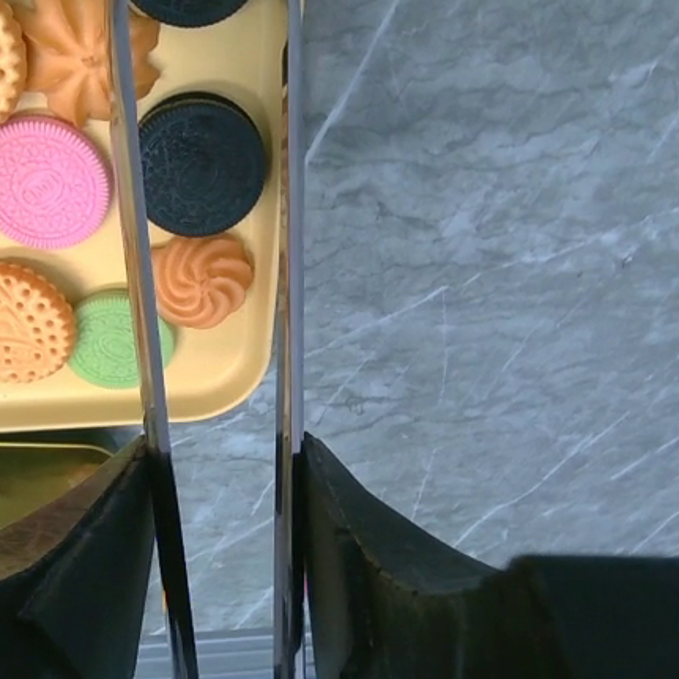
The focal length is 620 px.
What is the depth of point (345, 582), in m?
0.069
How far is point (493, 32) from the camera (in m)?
0.202
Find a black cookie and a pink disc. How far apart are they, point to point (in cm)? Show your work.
Black cookie: pixel (204, 158), depth ≈ 19.9 cm
Pink disc: pixel (40, 177), depth ≈ 20.0 cm
Gap in the image plane ≈ 5.4 cm
Depth gap = 20.0 - 19.9 = 0.1 cm
Distance = √(gap in the image plane² + depth gap²) = √(5.4² + 0.1²) = 5.4 cm
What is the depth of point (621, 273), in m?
0.273
